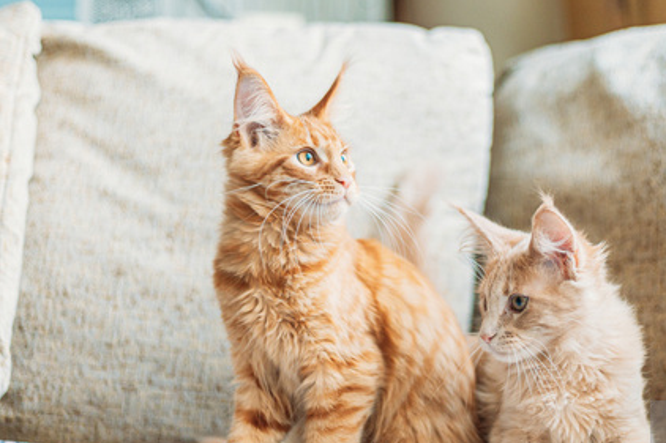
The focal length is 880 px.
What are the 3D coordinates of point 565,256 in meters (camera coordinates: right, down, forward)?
(0.28, 0.04, 1.04)

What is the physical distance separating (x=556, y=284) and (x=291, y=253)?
1.07 ft

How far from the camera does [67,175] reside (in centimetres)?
143

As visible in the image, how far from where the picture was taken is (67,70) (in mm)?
1501

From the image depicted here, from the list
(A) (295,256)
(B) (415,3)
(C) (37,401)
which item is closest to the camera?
(A) (295,256)

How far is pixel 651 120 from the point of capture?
1.32 m

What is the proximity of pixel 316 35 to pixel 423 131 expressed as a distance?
0.28 metres

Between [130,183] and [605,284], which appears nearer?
[605,284]

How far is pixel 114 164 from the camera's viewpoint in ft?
4.78

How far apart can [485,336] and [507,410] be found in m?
0.10

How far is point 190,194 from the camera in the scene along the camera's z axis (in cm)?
142

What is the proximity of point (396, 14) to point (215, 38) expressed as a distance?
1.78 m

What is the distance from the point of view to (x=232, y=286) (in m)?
1.10

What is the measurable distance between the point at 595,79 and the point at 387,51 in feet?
1.17

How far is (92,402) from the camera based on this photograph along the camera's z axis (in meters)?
1.35

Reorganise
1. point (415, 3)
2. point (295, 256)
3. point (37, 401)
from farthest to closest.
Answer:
point (415, 3) → point (37, 401) → point (295, 256)

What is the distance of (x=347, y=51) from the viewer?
4.98 ft

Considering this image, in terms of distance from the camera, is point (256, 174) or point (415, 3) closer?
point (256, 174)

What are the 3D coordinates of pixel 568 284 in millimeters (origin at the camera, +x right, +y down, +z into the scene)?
(286, 77, 1049)

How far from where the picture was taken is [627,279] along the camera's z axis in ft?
4.24

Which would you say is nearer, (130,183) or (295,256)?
(295,256)

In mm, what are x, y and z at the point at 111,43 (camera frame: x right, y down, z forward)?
(-371, -300, 1508)

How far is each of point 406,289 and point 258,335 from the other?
21 centimetres
